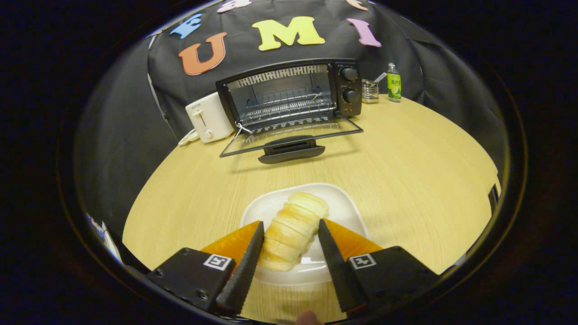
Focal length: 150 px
[request] What depth does the camera see the green bottle at x=394, y=83 at? No need to be exact.
[reply] 37 centimeters
[request] At what distance from the camera does the white pop-up toaster at x=208, y=118 appear? No need to be exact.
[reply] 35 centimeters
[request] What's the camera depth reading for the black toaster oven at x=289, y=92? No need to be exact.
[reply] 46 centimeters
[request] Is point x=333, y=63 nearer to the camera than the white plate at x=347, y=207, or the other way round?
[reply] The white plate at x=347, y=207
